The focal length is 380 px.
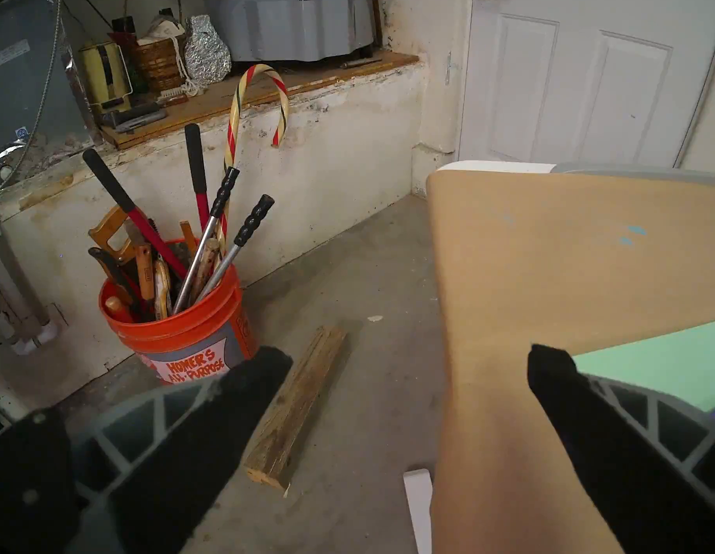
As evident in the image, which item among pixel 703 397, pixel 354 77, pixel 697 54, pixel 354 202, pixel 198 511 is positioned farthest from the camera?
pixel 354 202

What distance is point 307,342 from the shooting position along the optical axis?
1.188 m

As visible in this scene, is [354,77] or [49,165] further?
[354,77]

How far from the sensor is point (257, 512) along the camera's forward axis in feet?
2.768

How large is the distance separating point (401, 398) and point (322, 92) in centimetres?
96.8

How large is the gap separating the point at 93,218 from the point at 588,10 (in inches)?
58.23

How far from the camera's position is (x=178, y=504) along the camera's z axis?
81 millimetres

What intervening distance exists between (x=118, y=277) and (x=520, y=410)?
38.64 inches

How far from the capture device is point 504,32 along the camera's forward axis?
116.2 cm

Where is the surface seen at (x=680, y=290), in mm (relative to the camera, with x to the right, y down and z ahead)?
(206, 9, 208)

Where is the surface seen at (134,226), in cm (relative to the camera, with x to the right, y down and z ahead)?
(-51.4, -11.4, 87.5)

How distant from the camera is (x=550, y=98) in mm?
1164

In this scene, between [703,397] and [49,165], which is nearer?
[703,397]

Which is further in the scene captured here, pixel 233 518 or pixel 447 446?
pixel 233 518

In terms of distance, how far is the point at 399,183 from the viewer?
169.1 cm

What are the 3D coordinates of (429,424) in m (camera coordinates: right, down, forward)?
(0.182, 0.385, 0.969)

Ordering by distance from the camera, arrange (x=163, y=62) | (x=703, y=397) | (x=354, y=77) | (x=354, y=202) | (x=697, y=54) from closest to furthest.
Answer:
(x=703, y=397) → (x=697, y=54) → (x=163, y=62) → (x=354, y=77) → (x=354, y=202)

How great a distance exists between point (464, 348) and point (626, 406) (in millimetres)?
118

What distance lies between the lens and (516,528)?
0.127m

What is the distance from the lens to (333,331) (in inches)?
46.63

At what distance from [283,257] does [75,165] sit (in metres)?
0.714

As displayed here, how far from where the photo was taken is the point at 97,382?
113.2 centimetres

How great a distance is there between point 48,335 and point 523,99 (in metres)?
1.627
